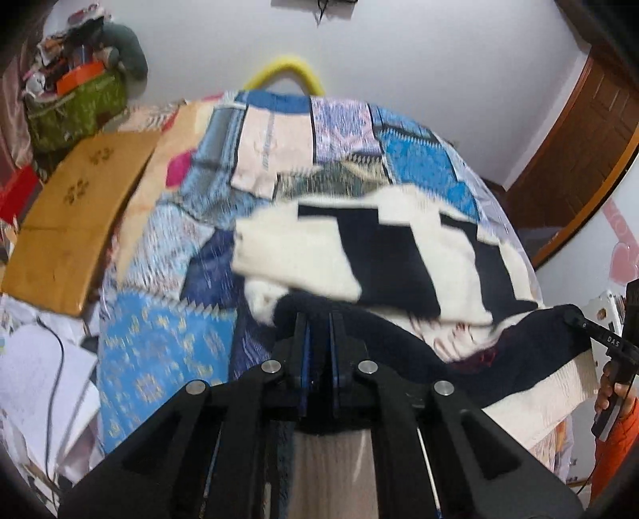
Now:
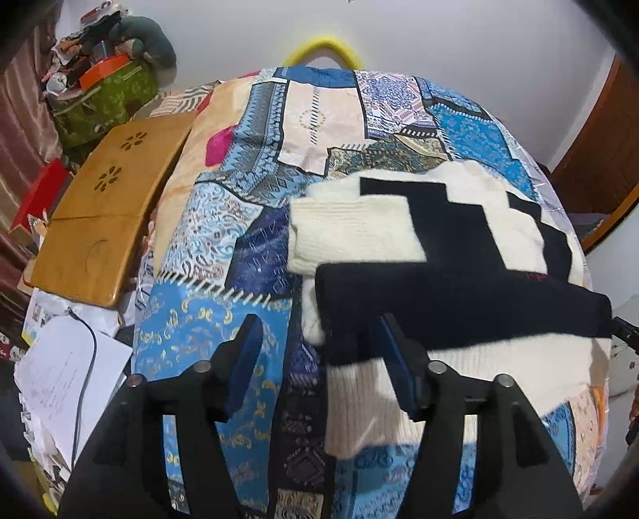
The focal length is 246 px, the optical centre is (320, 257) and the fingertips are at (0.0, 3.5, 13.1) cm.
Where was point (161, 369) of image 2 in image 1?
[125, 372]
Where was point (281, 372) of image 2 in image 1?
[227, 372]
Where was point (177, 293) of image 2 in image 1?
[139, 303]
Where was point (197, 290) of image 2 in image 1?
[155, 301]
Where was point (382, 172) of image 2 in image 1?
[320, 198]
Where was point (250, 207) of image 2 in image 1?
[203, 228]
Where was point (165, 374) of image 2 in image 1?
[130, 376]
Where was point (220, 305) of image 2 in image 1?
[176, 315]
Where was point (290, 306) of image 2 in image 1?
[235, 317]
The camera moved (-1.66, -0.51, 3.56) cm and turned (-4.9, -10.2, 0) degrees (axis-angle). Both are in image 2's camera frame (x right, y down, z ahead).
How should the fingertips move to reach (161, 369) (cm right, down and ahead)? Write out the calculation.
Same point in image 1: (125, 372)
Lens distortion: too large to triangulate
Depth ≈ 18.3 cm
Right of the camera ≈ -15.4 cm
Down from the camera ≈ 10.8 cm
From the fingertips = (right, down, depth) - fingertips = (-15.4, 10.8, 18.3) - (0.0, 3.5, 13.1) = (-15.4, 7.3, 5.2) cm
Is that point where the fingertips would close? no
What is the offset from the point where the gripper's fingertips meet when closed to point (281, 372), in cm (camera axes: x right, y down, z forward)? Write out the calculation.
Same point in image 1: (227, 372)
Lens distortion: too large to triangulate
Depth ≈ 18.4 cm
Right of the camera ≈ -3.2 cm
Down from the camera ≈ 9.4 cm
From the fingertips = (right, down, depth) - fingertips = (-3.2, 9.4, 18.4) - (0.0, 3.5, 13.1) = (-3.2, 5.9, 5.3) cm
Is that point where the fingertips would close? no
